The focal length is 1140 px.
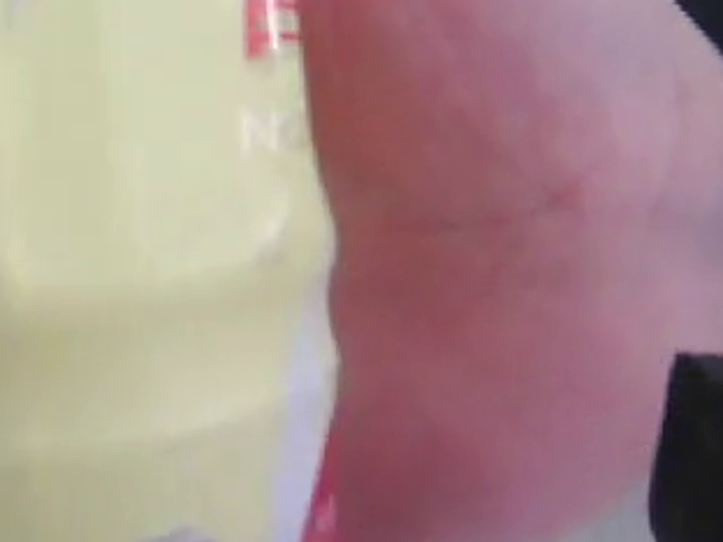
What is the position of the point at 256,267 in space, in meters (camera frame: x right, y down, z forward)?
(-0.008, 0.000, 0.083)

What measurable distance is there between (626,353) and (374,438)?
3.0 cm

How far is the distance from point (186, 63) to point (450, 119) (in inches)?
2.02

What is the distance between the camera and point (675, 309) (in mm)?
140

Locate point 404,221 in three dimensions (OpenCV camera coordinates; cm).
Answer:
(0.5, -0.6, 12.9)

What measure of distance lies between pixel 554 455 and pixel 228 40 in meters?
0.07

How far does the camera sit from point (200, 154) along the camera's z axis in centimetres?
8.1

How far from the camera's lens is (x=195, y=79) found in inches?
3.15

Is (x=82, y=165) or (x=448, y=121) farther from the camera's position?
(x=448, y=121)

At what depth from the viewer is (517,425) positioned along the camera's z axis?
136 millimetres

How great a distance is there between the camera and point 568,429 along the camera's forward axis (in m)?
0.14

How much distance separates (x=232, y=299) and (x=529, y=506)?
2.71 inches

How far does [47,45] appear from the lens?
0.245 ft

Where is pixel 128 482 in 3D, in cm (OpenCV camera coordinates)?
(-1.6, 1.5, 8.1)

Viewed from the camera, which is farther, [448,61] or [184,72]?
[448,61]

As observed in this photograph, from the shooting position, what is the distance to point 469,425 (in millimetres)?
135

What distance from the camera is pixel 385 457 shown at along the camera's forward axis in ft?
0.44

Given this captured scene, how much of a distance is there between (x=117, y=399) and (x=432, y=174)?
5.7 cm

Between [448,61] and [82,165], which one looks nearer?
[82,165]

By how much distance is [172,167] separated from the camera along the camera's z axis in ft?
0.26
